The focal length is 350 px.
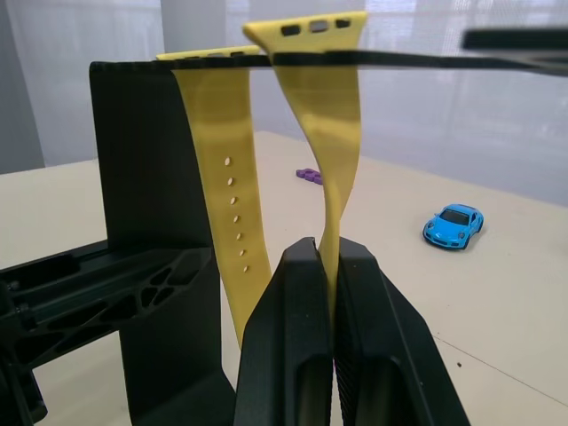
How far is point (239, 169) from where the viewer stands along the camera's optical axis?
10.5 cm

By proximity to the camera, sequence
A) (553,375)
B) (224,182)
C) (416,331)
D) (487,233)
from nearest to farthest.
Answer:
(416,331), (224,182), (553,375), (487,233)

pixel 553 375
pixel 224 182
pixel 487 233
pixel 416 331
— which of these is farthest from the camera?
pixel 487 233

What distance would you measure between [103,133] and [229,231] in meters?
0.050

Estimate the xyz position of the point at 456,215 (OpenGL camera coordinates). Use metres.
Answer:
(0.198, 0.000, -0.399)

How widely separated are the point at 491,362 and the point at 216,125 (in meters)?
0.242

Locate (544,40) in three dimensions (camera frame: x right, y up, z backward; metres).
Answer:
(0.048, 0.032, -0.063)

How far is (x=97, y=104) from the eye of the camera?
0.105 meters

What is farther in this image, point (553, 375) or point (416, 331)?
point (553, 375)

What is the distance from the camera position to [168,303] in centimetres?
13.8

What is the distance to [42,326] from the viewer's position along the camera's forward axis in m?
0.102

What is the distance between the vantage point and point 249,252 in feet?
0.388

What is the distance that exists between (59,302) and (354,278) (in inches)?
3.56

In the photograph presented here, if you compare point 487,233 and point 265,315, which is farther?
point 487,233

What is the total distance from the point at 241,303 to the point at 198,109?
67mm

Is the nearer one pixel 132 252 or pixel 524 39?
pixel 524 39

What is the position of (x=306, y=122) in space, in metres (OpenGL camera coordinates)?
(0.005, 0.018, -0.068)

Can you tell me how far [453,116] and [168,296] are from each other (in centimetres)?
75.8

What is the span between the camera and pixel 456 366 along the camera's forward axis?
0.748ft

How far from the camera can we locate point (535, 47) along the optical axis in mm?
65

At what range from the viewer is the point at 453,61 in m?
0.072

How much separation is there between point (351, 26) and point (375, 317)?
0.054 meters

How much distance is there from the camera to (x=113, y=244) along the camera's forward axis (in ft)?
0.404
